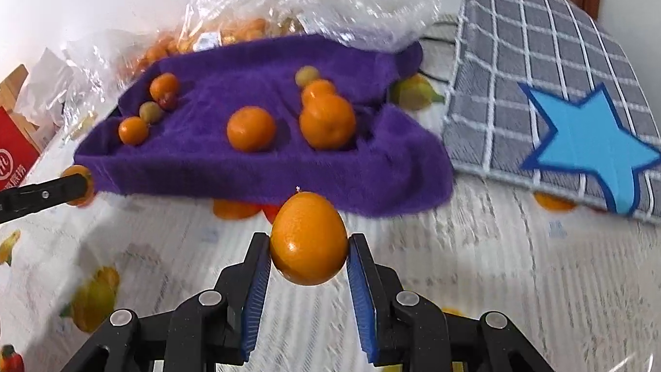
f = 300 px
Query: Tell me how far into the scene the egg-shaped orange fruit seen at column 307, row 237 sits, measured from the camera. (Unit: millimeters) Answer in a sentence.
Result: The z-distance from the camera to the egg-shaped orange fruit seen at column 307, row 237 is 110 millimetres.
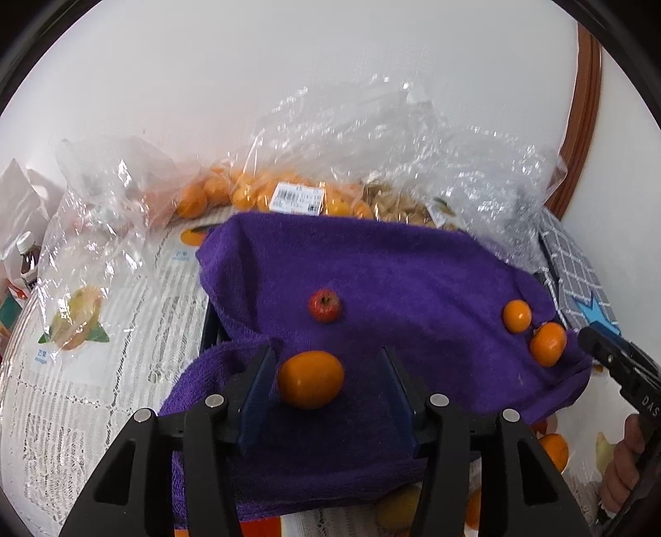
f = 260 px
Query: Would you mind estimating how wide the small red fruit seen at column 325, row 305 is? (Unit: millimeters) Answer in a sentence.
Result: The true width of the small red fruit seen at column 325, row 305 is 21 millimetres.
